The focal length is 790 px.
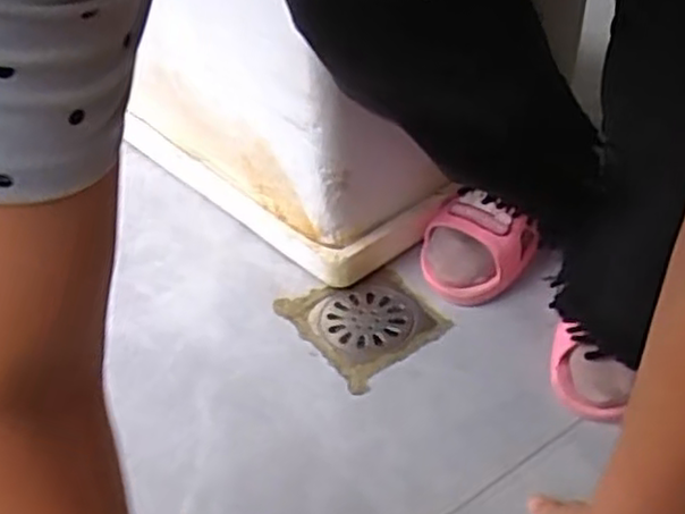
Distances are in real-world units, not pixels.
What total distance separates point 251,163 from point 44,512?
1.497 ft

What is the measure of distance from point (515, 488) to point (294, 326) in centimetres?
22.8

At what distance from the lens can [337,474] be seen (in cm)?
55.1

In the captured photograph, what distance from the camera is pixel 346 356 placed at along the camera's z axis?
25.21 inches

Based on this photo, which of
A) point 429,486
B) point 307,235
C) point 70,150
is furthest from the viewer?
point 307,235

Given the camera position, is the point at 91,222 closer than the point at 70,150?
No

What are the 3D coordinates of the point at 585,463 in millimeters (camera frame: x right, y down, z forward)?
(169, 144, 553)

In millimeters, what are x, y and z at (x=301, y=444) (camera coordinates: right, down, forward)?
(-30, 136, 576)

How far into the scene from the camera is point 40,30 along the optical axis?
9.26 inches

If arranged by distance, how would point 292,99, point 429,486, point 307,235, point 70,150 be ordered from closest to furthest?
point 70,150 → point 429,486 → point 292,99 → point 307,235

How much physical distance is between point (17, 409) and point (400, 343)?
395 mm

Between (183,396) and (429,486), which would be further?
(183,396)

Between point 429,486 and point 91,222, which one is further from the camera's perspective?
point 429,486

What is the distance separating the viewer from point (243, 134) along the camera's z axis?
0.72 m

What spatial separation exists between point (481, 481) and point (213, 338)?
0.860 feet

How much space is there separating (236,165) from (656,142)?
40.2 cm

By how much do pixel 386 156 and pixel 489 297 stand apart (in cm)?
15.0

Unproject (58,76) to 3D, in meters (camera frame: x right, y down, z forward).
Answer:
(-0.089, -0.056, 0.247)

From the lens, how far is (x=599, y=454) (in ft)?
1.85

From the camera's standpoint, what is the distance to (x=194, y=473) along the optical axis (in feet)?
1.85

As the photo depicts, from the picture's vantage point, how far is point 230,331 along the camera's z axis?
0.68 m

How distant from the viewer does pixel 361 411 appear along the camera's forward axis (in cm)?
59.3

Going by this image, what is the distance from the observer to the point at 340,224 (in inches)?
26.29
